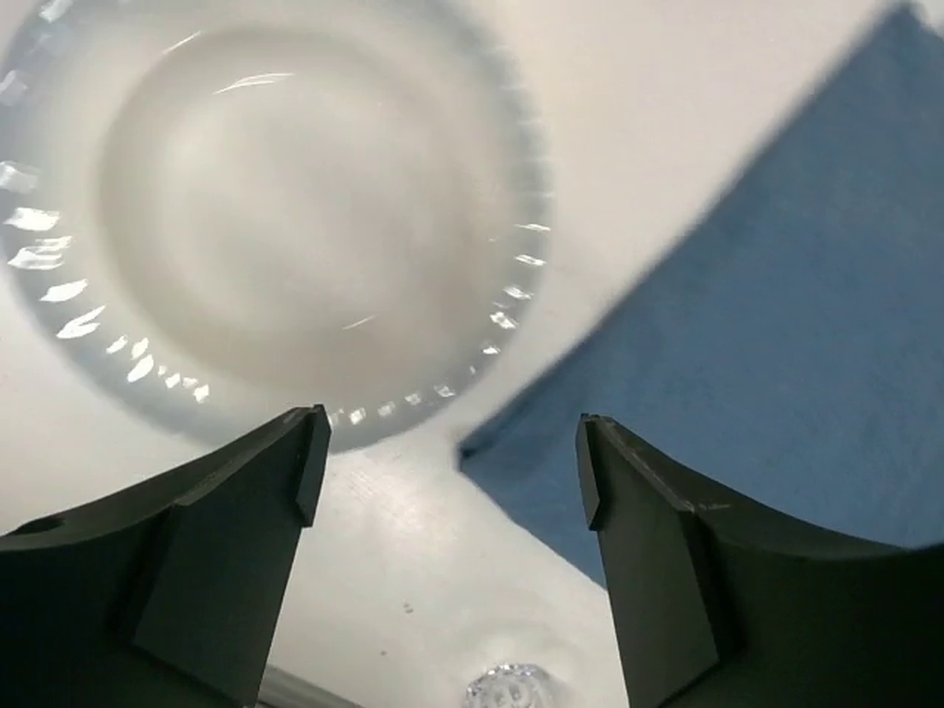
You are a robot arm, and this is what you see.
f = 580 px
Do we move right or left to line up with the plate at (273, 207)? Answer: Left.
Relative to my gripper, is the cloth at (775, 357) on the left or the right? Answer: Right.
How far forward, along the gripper's axis, is the plate from the tips of the jaws? (in inches) Answer: 5.2 inches.
What's the along-axis gap between the gripper tips and the cloth? (in inches) Answer: 5.7 inches.
